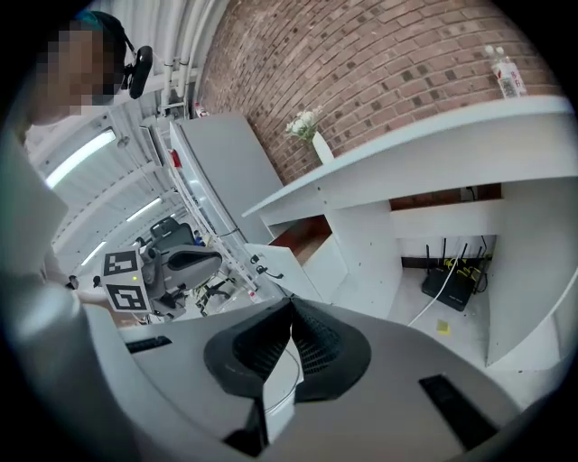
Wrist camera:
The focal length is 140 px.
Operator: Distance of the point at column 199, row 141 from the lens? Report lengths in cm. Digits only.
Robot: 67.5
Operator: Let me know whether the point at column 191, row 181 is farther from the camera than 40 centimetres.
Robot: yes
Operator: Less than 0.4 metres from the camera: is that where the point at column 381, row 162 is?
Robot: yes
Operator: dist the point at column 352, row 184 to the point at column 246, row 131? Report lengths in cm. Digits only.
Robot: 104.6
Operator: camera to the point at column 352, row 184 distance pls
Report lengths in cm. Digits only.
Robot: 22.6
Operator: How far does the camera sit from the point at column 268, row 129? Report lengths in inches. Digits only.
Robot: 35.0
